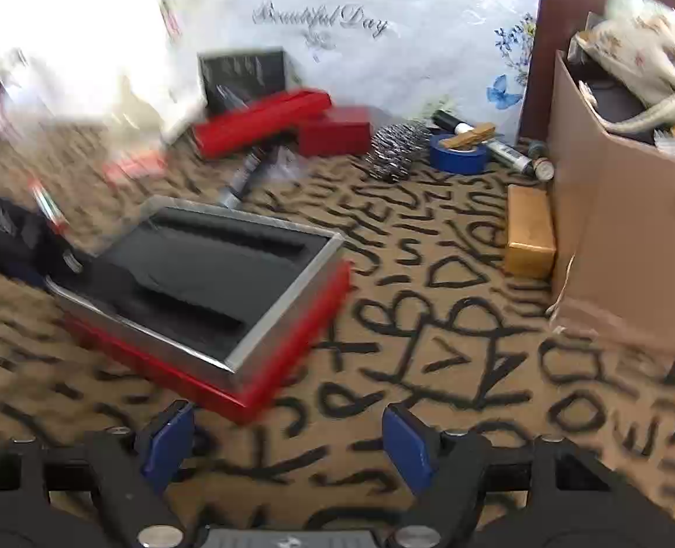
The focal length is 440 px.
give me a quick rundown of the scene A brown cloth covered in black lettering is spread out with various items on it, including a silver-rimmed box with a dark inside and a red base, a roll of tape and some red boxes. A cardboard box stands on the right, and a pale backdrop with printed writing and a blue butterfly is behind. A dark arm or tool reaches in from the left.
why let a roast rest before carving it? Resting lets the juices settle back into the meat so less runs out when you cut it.
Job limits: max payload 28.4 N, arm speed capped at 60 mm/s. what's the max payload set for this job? The max payload is 28.4 N.
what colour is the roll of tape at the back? The roll of tape is blue.
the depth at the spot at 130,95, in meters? 0.493
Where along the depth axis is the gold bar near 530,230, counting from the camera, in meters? 0.267
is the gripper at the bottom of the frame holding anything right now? No, its jaws are open and nothing is between them.
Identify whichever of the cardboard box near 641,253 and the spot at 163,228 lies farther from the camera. spot at 163,228
